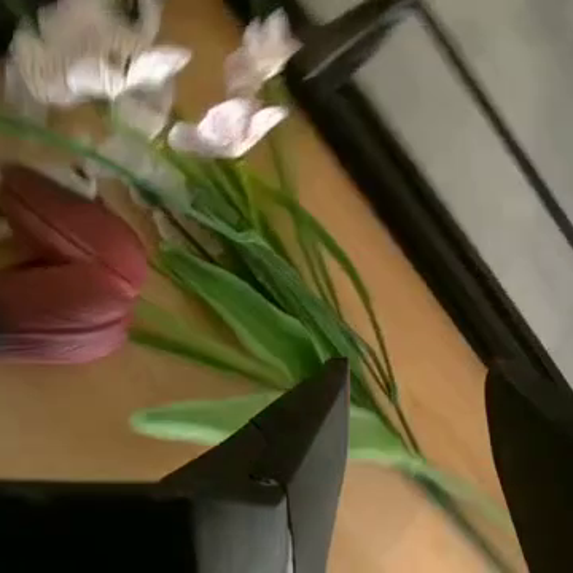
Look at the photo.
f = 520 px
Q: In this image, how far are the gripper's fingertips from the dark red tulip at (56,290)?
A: Around 0.10 meters.
